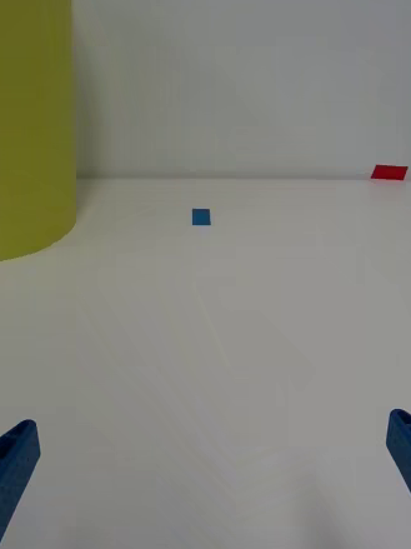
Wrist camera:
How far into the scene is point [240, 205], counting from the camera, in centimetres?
55.2 centimetres

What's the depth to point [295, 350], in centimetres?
35.1 centimetres

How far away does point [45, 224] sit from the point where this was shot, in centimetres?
46.4 centimetres

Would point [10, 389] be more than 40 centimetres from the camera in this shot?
no

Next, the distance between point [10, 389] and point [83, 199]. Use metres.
0.296 metres

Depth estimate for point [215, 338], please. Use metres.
0.364 metres

